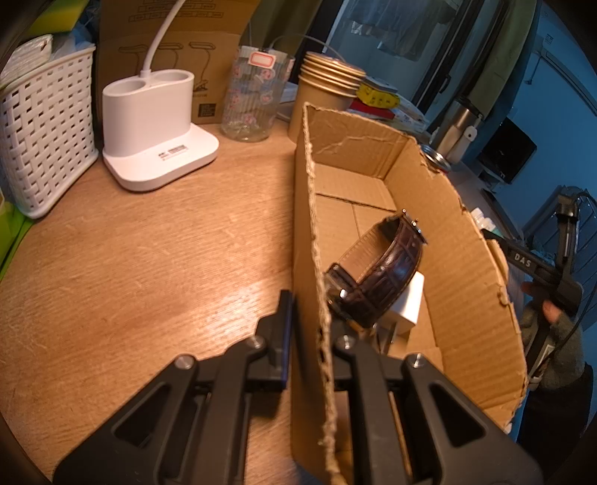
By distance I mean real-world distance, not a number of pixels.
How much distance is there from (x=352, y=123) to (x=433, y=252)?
146 mm

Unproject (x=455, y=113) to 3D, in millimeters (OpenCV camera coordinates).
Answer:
(340, -273, 345)

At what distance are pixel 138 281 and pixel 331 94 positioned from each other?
242 millimetres

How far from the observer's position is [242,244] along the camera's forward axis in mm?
151

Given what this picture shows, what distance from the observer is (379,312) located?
0.10 metres

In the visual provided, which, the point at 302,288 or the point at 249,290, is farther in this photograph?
the point at 249,290

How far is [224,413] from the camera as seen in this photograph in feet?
0.15

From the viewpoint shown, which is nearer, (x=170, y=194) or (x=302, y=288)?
(x=302, y=288)

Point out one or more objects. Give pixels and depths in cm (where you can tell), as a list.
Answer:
- brown leather watch (384, 272): 9.7 cm
- white basket (41, 130)
- white charger block (410, 302): 12.8 cm
- glass jar (253, 93)
- open cardboard box (447, 231): 15.7 cm

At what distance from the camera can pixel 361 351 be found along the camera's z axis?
0.238 feet

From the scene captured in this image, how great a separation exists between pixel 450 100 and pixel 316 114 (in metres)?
1.25

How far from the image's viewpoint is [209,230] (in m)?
0.15

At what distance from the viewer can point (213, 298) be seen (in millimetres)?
122

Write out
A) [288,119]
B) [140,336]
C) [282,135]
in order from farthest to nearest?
[288,119]
[282,135]
[140,336]

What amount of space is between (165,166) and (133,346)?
0.14 meters

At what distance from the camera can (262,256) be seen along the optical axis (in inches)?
5.93

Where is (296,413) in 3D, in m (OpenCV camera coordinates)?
(0.000, 0.080, 0.084)

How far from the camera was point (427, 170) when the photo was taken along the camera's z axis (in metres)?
0.19
